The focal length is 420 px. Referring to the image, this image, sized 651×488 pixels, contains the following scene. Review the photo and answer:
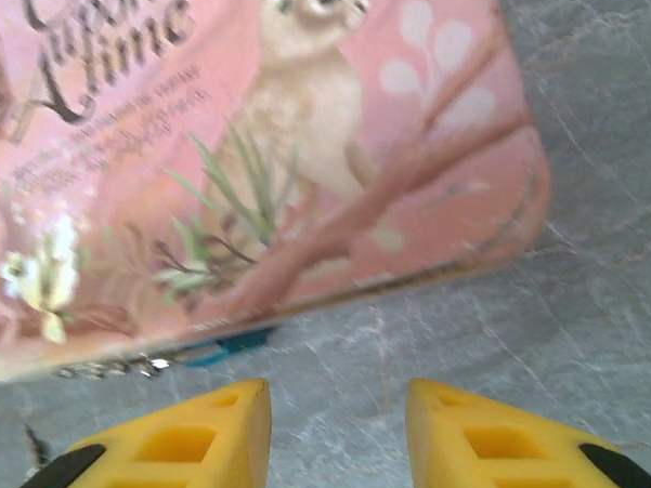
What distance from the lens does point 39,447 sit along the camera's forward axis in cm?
24.4

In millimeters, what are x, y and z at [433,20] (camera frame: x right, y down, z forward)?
(19, -39, 72)

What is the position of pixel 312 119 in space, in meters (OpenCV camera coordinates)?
(-0.002, -0.024, 0.081)

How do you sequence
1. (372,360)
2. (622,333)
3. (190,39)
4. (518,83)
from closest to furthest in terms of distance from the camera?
(518,83) → (190,39) → (622,333) → (372,360)

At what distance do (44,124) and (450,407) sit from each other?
5.06 inches

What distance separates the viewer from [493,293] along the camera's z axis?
145mm

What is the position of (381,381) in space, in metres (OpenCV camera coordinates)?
(0.021, 0.052, 0.160)

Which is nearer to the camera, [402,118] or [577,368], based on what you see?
[402,118]

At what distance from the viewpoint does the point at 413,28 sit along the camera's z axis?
7.4 centimetres

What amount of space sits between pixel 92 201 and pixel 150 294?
0.105 ft

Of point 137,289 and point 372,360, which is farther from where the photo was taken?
point 372,360

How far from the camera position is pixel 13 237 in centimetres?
12.4

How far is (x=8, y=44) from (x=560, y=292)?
192 millimetres

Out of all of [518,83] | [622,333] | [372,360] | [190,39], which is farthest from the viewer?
[372,360]

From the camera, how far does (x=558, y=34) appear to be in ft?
0.464

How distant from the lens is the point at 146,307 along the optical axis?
0.097 metres

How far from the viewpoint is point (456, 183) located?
69 mm

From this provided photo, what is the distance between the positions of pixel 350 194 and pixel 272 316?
0.029 metres

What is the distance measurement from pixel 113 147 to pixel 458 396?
99 mm

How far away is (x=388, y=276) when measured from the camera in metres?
0.073

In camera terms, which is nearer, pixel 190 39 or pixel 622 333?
pixel 190 39

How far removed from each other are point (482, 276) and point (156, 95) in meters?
0.116

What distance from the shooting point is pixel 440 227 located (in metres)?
0.070
